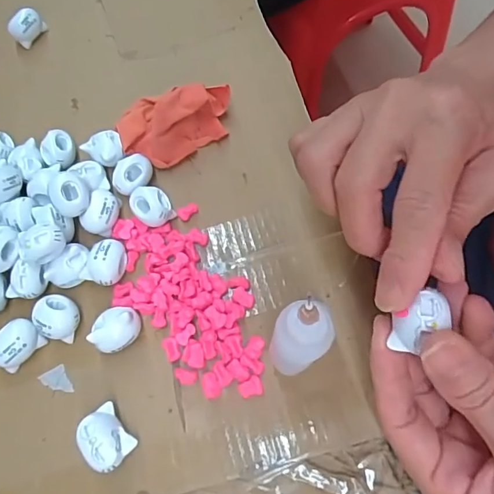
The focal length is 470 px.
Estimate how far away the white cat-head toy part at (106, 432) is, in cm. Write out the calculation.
Edge pixels: (86, 416), (119, 465)
True size ≈ 2.9 cm
Size in the image = √((119 - 86)² + (465 - 416)²) = 59 px
Depth = focal length × true size / size in the image = 470 × 2.9 / 59 = 23.1 cm
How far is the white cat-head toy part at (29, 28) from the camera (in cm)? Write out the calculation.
Edge pixels: (38, 13), (14, 40)
True size ≈ 2.7 cm
Size in the image = √((38 - 14)² + (40 - 13)²) = 36 px
Depth = focal length × true size / size in the image = 470 × 2.7 / 36 = 35.2 cm
